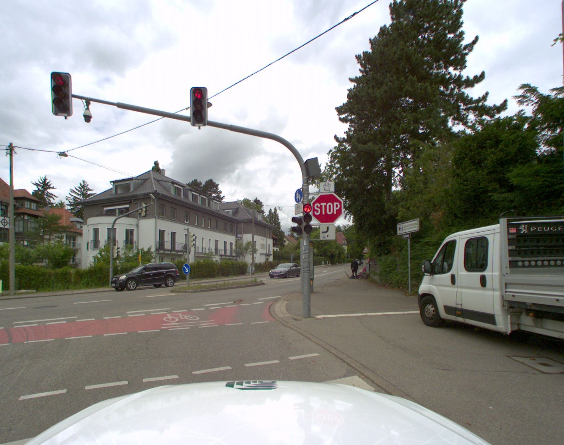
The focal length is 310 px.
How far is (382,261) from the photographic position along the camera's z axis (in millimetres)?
18743

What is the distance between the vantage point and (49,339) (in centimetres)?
564

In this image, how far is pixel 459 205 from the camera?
10923 millimetres

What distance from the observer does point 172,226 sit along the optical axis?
37529 mm

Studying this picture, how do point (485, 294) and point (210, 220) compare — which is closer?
point (485, 294)

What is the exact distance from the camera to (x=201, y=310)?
394 inches

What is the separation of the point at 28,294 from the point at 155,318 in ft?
56.9

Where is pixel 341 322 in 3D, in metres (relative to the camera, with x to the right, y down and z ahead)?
(1.48, 2.52, 7.89)

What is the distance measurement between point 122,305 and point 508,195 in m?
12.6

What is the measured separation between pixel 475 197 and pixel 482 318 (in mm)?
5675

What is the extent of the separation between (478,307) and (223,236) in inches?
1790

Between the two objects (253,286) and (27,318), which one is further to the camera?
(253,286)

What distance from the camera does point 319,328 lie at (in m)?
7.14

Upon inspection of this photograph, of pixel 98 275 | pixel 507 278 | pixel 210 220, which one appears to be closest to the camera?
pixel 507 278

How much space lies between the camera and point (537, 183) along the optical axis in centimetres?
822

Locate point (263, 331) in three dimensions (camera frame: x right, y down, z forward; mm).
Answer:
(-459, 2468, 6928)

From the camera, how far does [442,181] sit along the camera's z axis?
13277 mm

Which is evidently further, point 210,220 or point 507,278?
point 210,220

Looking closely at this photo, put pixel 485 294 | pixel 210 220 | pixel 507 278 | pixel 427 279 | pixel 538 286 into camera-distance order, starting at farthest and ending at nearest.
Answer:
pixel 210 220 → pixel 427 279 → pixel 485 294 → pixel 507 278 → pixel 538 286

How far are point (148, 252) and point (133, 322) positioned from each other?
26.3 metres

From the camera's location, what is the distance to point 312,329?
7.10 meters

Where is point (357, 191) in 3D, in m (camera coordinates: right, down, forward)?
(4.30, -1.70, 19.35)

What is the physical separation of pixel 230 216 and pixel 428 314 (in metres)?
45.5
